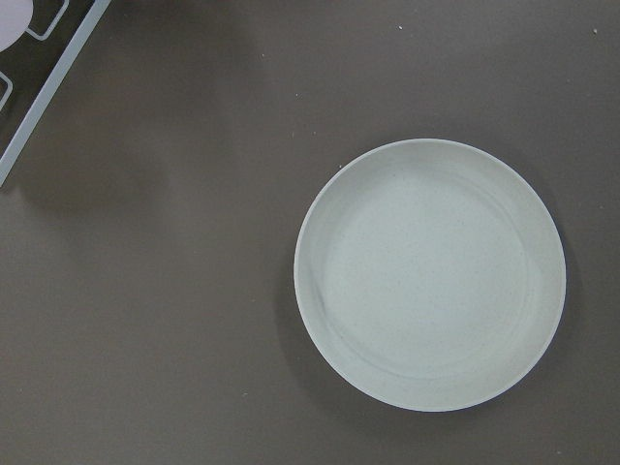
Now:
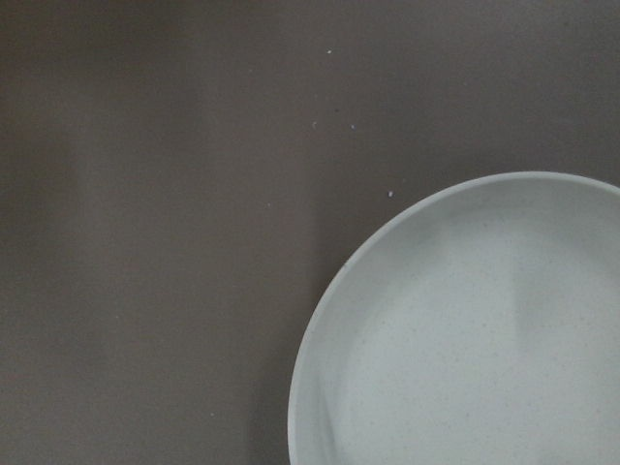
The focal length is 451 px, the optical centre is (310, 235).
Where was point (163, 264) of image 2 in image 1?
[218, 219]
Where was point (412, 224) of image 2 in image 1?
[350, 175]
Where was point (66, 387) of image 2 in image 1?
[170, 294]
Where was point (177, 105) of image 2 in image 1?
[217, 132]
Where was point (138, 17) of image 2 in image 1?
[191, 89]
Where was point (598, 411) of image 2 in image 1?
[476, 272]
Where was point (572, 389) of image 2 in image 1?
[458, 262]
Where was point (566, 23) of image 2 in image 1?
[426, 62]
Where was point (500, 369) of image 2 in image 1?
[415, 254]
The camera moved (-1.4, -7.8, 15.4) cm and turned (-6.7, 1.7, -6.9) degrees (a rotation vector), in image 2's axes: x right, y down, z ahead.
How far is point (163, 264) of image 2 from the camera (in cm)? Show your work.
Match in image 1: (218, 219)
Lens distortion: small
With the camera's turn undone = (218, 219) rotated by (6.7, -1.7, 6.9) degrees = (209, 154)
Parallax in y = 154 - 264 = -110 px
Pixels from centre = 154 - 235 = -81 px
Depth = (focal length × move down - pixels from centre × move ahead) / parallax = (451 × (-7.8) - (-81) × 15.4) / (-110) = (-3517.8 - (-1247.4)) / (-110) = -2270.4 / (-110) = 20.6 cm
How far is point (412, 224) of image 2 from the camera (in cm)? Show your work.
Match in image 1: (350, 175)
Lens distortion: small
With the camera's turn undone = (350, 175) rotated by (6.7, -1.7, 6.9) degrees = (348, 125)
Parallax in y = 125 - 224 = -99 px
Pixels from centre = 125 - 235 = -110 px
Depth = (focal length × move down - pixels from centre × move ahead) / parallax = (451 × (-7.8) - (-110) × 15.4) / (-99) = (-3517.8 - (-1694)) / (-99) = -1823.8 / (-99) = 18.4 cm
